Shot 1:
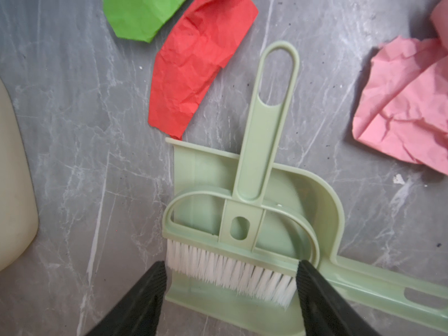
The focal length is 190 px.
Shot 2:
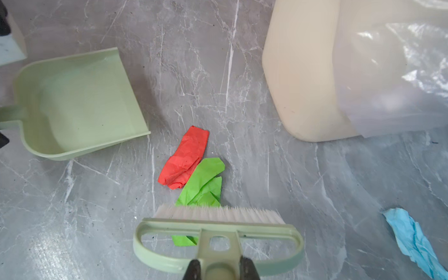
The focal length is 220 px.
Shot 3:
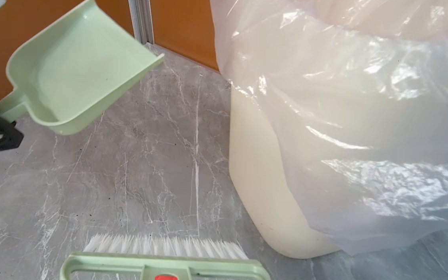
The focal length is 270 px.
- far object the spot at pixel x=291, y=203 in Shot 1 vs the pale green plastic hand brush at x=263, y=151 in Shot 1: The spot at pixel x=291, y=203 in Shot 1
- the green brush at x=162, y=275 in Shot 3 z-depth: 10.1 cm
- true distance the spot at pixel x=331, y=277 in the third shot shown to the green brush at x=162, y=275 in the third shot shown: 29.9 cm
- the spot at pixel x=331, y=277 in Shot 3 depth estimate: 34.0 cm
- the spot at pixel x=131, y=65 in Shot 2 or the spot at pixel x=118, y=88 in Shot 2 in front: The spot at pixel x=118, y=88 in Shot 2
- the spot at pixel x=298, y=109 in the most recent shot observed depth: 19.3 cm
